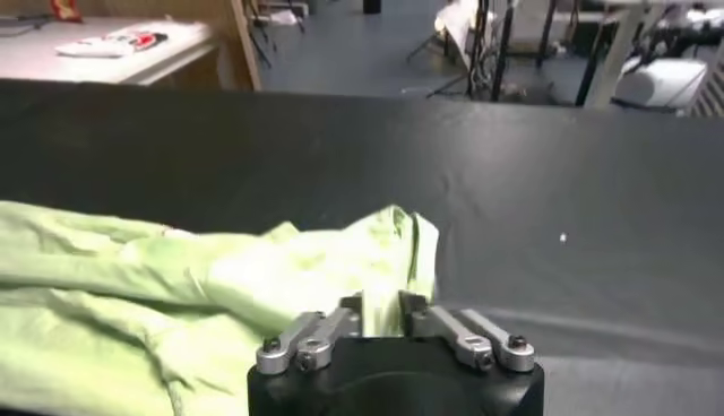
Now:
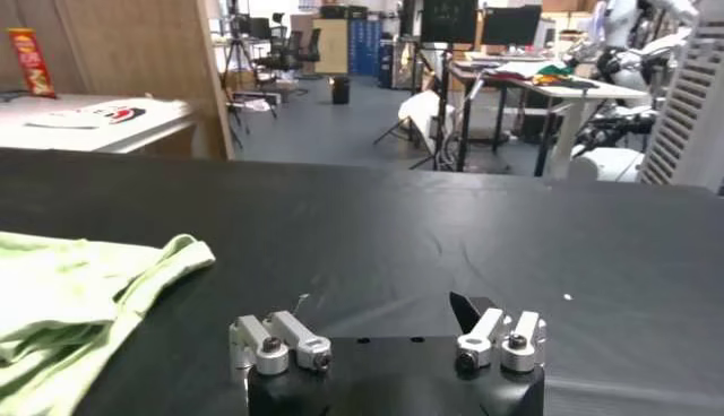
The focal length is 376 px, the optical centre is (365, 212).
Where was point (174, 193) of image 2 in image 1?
[198, 128]
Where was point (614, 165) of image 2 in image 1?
[675, 80]
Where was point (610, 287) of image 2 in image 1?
[610, 229]
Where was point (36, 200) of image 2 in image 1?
[76, 136]
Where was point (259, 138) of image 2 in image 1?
[287, 56]
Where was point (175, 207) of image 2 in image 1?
[199, 142]
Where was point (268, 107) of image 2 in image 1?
[295, 20]
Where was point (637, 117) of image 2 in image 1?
[706, 26]
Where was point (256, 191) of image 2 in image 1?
[274, 125]
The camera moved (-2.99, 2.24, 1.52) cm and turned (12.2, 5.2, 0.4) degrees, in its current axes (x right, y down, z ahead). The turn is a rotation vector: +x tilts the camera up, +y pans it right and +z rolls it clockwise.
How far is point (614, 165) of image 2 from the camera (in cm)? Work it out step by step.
Same point in image 1: (675, 80)
Lens distortion: small
With the camera's turn undone = (675, 80) rotated by (-12.2, -5.2, -0.4) degrees = (608, 169)
Shift in x = 608 - 614 = -6 px, too small to triangulate
Estimated depth ≈ 237.7 cm
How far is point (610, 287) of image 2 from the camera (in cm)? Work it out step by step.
Same point in image 1: (610, 229)
Lens distortion: small
With the camera's turn undone = (610, 229) rotated by (-12.2, -5.2, -0.4) degrees = (571, 307)
Shift in x = 571 - 610 = -39 px
Pixels from centre = 571 - 365 = 206 px
Depth = (focal length × move right - pixels from centre × move ahead) / shift = (376 × (-2.99) - 206 × 1.52) / (-39) = (-1124.24 - 313.12) / (-39) = -1437.36 / (-39) = 36.9 cm
